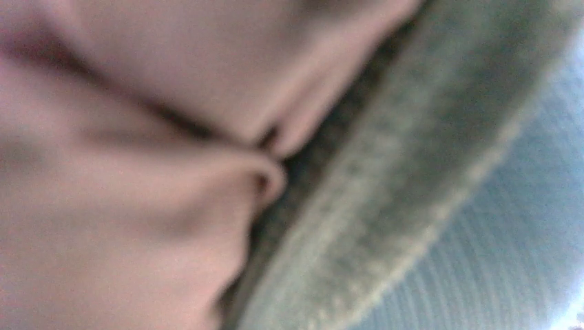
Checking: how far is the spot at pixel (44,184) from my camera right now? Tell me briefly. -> Estimated at 5 cm.
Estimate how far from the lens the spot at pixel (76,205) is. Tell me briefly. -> Maybe 5 cm.
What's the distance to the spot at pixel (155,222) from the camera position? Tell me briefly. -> 6 cm or so.
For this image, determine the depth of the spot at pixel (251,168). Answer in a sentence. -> It's roughly 6 cm from the lens.
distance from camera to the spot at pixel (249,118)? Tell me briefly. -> Roughly 6 cm from the viewpoint.
